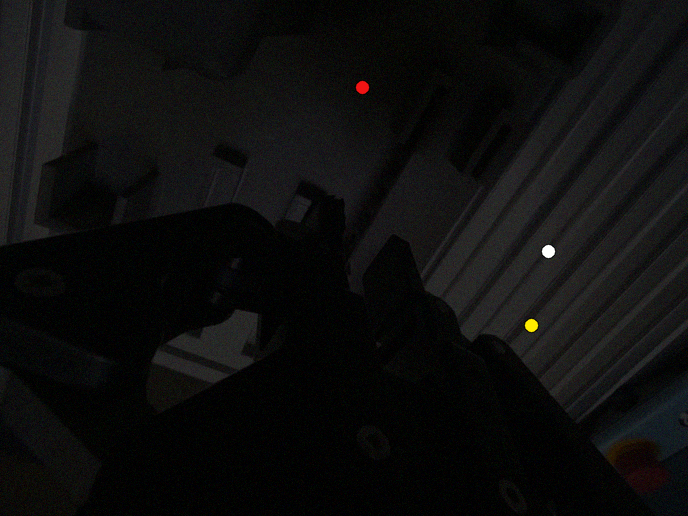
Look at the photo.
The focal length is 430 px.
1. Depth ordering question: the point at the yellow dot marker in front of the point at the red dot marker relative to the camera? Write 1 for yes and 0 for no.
0
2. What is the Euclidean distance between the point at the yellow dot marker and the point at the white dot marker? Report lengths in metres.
0.057
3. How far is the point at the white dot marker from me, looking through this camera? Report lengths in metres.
0.260
